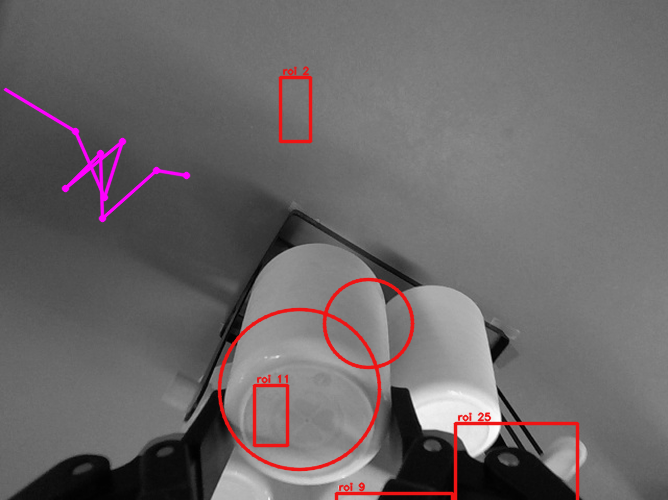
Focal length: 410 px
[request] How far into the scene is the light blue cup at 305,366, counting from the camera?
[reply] 12.9 cm
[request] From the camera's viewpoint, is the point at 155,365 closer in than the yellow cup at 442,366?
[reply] no
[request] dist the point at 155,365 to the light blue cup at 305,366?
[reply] 30.0 cm
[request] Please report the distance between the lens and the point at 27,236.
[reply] 33.2 cm
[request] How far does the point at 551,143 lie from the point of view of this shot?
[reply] 32.3 cm
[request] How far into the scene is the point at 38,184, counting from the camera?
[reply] 32.0 cm
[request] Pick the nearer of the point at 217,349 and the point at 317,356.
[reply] the point at 317,356
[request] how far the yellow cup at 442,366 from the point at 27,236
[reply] 34.2 cm
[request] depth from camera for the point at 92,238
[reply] 33.5 cm
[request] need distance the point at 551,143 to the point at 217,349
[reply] 33.4 cm
